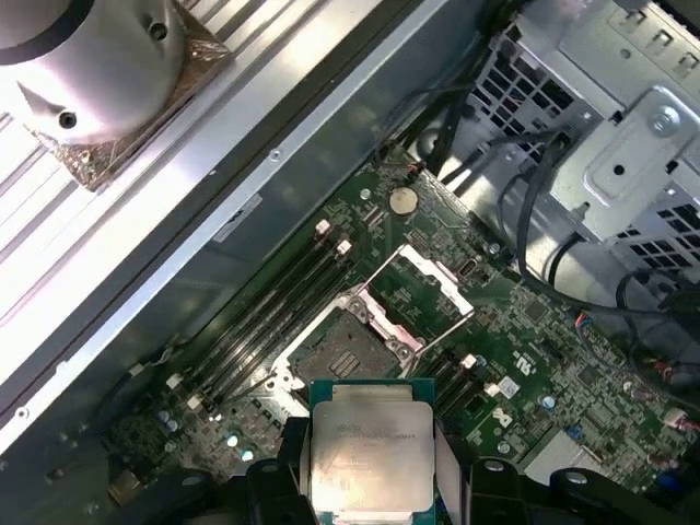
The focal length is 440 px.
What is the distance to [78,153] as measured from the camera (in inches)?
13.20

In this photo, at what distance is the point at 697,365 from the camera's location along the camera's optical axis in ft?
0.95

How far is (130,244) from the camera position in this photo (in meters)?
0.34

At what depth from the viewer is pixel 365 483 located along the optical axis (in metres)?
0.15

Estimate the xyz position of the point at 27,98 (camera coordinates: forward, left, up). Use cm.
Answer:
(29.0, 21.6, 11.4)

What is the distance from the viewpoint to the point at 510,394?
0.30 meters

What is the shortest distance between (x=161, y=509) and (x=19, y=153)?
0.37 metres

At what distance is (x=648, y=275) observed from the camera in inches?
12.72

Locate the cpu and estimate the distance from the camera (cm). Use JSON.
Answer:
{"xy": [371, 461], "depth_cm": 15.1}

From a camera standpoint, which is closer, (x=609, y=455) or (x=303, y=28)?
(x=609, y=455)

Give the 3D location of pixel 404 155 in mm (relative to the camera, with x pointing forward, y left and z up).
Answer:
(319, -42, 82)

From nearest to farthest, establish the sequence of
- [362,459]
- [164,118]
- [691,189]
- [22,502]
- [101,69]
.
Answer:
[362,459] → [22,502] → [691,189] → [101,69] → [164,118]

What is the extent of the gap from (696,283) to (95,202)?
0.43 metres

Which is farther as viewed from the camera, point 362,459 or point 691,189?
point 691,189

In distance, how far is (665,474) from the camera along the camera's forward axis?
0.30 m

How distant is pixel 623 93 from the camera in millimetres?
236

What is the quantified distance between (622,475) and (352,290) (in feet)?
0.75

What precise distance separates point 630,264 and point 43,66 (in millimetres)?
423
